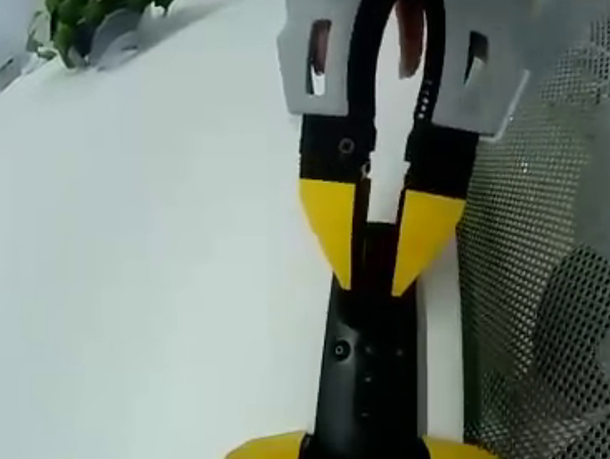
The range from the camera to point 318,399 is 128 millimeters.
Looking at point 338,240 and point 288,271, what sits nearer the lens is point 338,240.
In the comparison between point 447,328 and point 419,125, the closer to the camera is point 419,125.
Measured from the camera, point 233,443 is 121 millimeters away.
